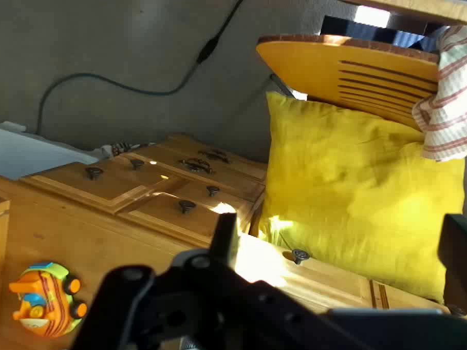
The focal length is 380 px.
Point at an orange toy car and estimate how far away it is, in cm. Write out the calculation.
Position in the image: (45, 303)
Opposite edges: (43, 263), (53, 337)
Span in pixels = sqrt((53 - 43)^2 + (337 - 263)^2) = 75 px
True span: about 11.7 cm
Distance from the camera = focal length * true span / span in pixels = 380 * 11.7 / 75 = 59.3 cm
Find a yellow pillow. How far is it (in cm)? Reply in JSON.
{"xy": [361, 184], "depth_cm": 71.9}
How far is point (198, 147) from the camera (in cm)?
120.8
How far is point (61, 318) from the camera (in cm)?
58.5
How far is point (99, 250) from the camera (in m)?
0.595
